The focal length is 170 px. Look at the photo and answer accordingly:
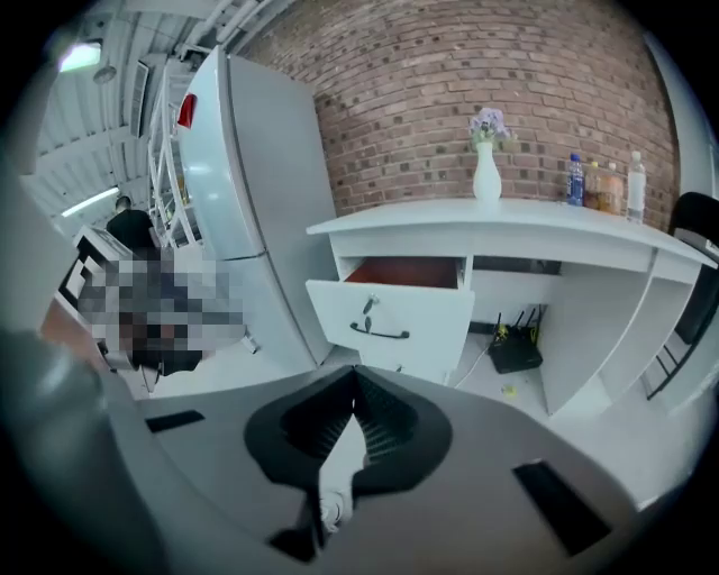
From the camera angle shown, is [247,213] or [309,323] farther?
[309,323]

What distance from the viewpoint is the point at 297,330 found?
702mm

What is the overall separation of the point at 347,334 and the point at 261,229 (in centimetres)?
45.6

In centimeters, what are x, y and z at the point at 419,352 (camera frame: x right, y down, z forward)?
(11.4, 12.6, 29.3)

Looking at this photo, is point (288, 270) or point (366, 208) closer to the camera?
point (288, 270)

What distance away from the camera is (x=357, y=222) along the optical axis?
0.997 ft

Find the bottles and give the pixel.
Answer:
(636, 188)

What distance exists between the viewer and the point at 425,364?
0.31 m

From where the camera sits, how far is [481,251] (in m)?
0.28

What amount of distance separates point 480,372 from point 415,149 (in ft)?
3.54

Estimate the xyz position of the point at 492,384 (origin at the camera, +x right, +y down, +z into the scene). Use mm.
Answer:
(602, 449, 577)

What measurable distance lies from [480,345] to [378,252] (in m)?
0.84

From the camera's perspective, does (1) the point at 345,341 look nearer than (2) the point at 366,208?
Yes

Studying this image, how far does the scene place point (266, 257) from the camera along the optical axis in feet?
1.82

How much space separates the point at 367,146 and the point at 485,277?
2.755 ft

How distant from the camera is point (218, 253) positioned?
0.66 meters

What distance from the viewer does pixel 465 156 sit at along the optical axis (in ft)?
1.83

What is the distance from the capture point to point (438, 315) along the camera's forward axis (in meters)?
0.24
